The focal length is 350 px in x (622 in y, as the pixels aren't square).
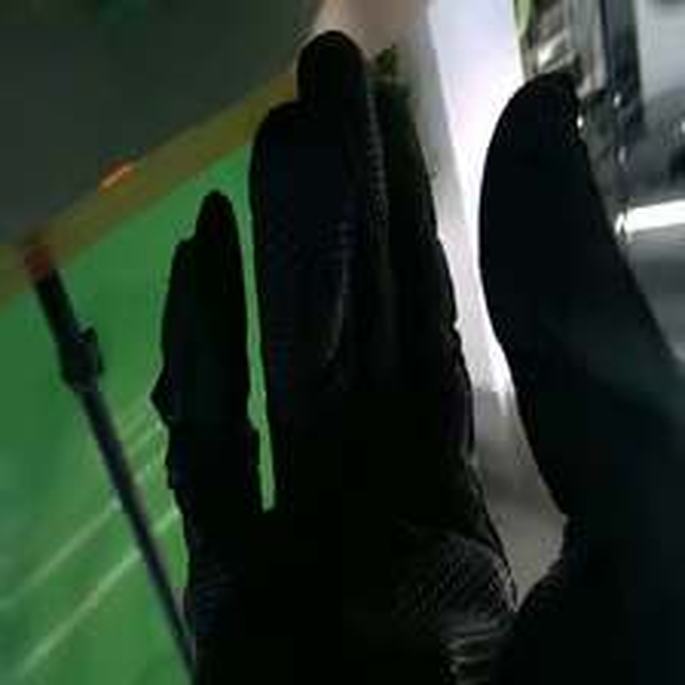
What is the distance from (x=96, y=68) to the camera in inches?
6.37

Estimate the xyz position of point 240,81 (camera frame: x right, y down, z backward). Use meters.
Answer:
(-0.078, -0.108, -0.254)

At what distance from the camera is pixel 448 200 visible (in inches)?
104.58

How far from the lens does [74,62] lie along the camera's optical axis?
0.499 feet

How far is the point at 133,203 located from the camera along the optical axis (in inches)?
12.49

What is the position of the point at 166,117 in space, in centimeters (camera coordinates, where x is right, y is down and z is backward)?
(-12.0, -8.4, -23.0)

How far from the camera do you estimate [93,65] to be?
16.0 cm

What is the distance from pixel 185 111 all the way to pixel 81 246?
6.45 inches

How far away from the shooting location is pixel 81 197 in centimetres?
23.6

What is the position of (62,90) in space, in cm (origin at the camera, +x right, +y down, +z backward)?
(-13.1, -6.5, -15.9)

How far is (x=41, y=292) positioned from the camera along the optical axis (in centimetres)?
34.4

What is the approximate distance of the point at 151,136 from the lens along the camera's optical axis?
0.233 meters

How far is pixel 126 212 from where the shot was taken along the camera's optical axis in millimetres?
326
